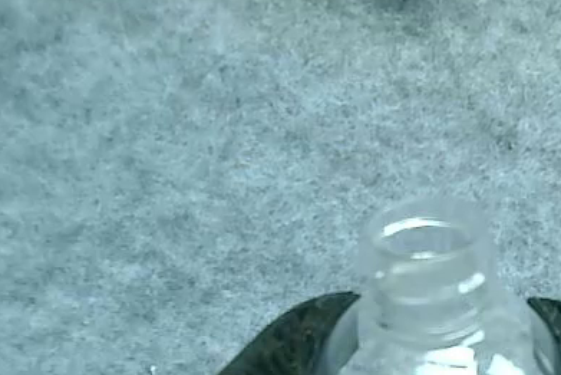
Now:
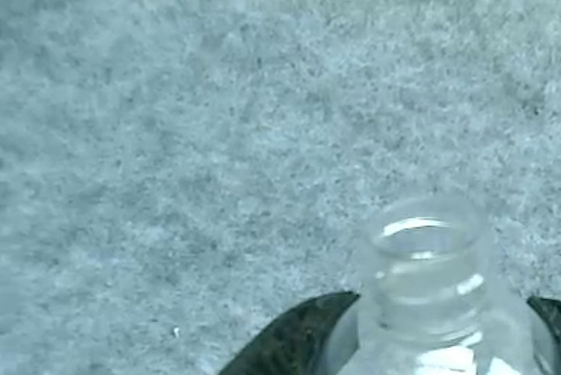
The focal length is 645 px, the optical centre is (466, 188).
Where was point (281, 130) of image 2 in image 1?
[260, 167]
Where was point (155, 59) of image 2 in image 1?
[135, 99]
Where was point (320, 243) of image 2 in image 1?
[298, 279]
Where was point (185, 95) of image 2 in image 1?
[165, 134]
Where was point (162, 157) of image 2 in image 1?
[141, 196]
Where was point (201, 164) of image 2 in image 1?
[179, 202]
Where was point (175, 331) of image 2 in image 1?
[152, 369]
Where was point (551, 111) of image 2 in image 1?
[524, 146]
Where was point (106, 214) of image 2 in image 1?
[84, 253]
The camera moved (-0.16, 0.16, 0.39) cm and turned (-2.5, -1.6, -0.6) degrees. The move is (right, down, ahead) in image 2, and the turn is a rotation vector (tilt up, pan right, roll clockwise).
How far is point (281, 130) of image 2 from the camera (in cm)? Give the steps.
Match in image 1: (260, 167)
Lens distortion: small
Corrected for the turn = (260, 167) rotated by (2.5, 1.6, 0.6) degrees = (280, 137)
Shift in y = 137 - 130 = 7 px, too small to triangulate
Depth ≈ 17.2 cm
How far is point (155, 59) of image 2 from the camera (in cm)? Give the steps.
Match in image 1: (135, 99)
Lens distortion: small
Corrected for the turn = (135, 99) rotated by (2.5, 1.6, 0.6) degrees = (156, 68)
Shift in y = 68 - 59 = 9 px, too small to triangulate
Depth ≈ 16.5 cm
